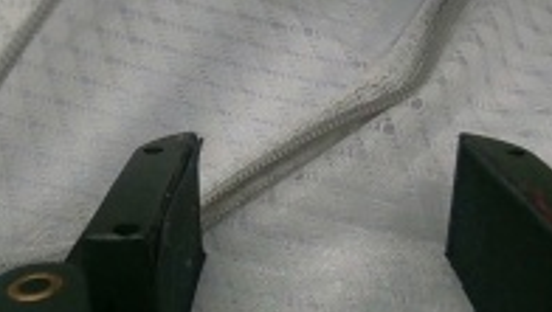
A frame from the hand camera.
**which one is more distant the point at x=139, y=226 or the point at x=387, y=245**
point at x=387, y=245

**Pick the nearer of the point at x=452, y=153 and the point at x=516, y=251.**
point at x=516, y=251

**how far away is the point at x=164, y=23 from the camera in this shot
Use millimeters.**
137

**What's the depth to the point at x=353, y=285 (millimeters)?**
109

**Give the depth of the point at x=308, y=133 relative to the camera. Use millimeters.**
119

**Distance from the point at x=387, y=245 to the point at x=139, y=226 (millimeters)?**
57

